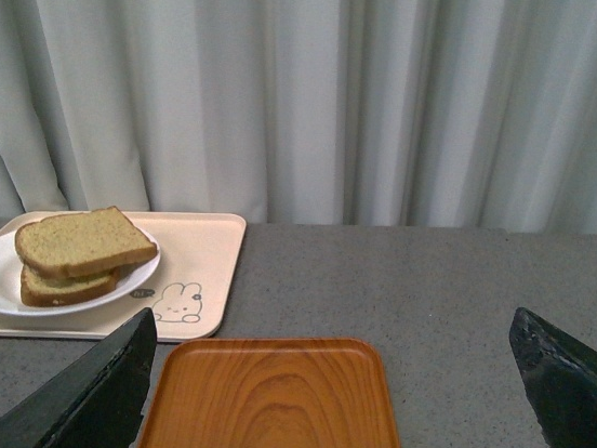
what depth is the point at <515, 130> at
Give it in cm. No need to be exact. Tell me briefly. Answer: The distance between the lens and the point at <515, 130> is 63 centimeters.
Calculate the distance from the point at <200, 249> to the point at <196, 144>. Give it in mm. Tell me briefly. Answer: The straight-line distance between the point at <200, 249> and the point at <196, 144> is 149 millimeters.
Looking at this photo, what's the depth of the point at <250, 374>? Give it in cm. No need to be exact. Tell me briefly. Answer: The range from the camera to the point at <250, 374> is 43 centimeters.
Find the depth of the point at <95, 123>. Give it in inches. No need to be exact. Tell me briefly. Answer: The camera sees the point at <95, 123> at a depth of 23 inches.
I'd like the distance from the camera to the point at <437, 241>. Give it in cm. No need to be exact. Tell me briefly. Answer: The depth of the point at <437, 241> is 65 centimeters.
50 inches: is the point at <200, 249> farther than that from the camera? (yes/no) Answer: no
